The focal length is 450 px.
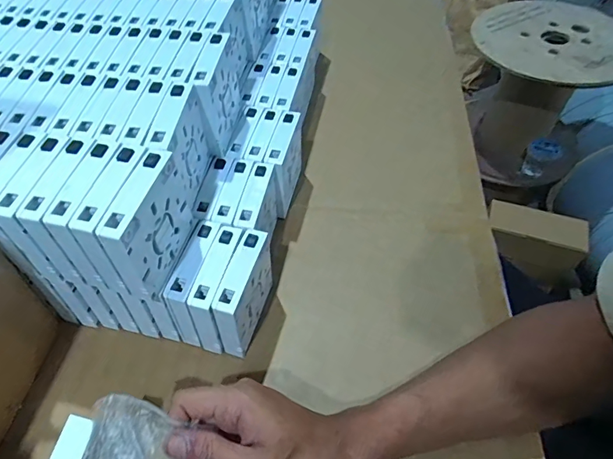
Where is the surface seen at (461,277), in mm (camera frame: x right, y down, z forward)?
(154, 49, 468)

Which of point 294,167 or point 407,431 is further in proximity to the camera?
point 294,167

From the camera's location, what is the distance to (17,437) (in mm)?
364

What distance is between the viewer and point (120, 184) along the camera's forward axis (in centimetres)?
31.1

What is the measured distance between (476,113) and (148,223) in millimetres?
1228

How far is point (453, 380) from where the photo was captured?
1.113 feet

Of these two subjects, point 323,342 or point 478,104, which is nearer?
point 323,342

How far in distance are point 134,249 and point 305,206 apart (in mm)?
261

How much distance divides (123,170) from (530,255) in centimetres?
106.4

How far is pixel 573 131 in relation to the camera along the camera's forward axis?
4.270ft

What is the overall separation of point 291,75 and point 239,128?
107 millimetres

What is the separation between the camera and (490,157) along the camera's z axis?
1.247m

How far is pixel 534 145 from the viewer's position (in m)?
1.122

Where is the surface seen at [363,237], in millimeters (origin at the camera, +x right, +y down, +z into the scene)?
(61, 9, 497)

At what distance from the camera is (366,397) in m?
0.395

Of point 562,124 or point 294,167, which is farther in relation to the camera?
point 562,124

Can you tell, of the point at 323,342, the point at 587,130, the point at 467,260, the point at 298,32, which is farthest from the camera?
the point at 587,130

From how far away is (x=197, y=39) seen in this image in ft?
1.419

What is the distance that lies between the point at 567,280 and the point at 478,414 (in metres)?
1.077

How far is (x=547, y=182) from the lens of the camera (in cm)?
117.1

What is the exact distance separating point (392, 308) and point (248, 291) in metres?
0.151

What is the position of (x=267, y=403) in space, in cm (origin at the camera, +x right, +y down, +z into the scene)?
(-2.7, 11.7, 29.8)

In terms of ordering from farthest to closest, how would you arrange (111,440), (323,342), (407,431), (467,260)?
(467,260) → (323,342) → (407,431) → (111,440)
